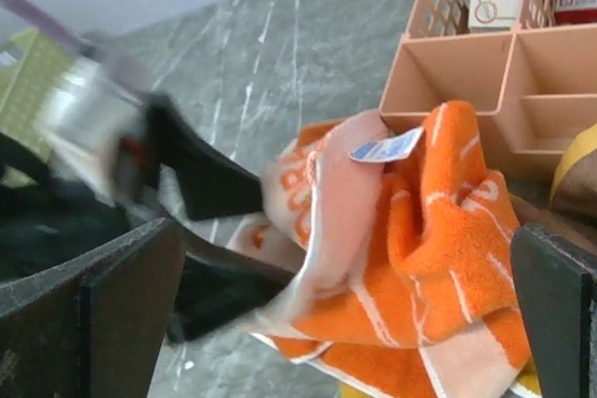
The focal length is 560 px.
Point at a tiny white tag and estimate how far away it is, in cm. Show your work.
Pixel: (381, 151)
Opposite edges: (355, 159), (418, 140)
Span in the image = √((418 - 355)² + (159 - 140)²) = 66 px
Actual span ≈ 3.6 cm
Distance from the camera = focal length · actual span / span in the image = 560 · 3.6 / 66 = 30.5 cm
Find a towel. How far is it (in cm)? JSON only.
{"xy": [392, 313], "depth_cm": 31.3}
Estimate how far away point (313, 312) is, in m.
0.345
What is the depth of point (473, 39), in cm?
37.4
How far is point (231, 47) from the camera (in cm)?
65.3
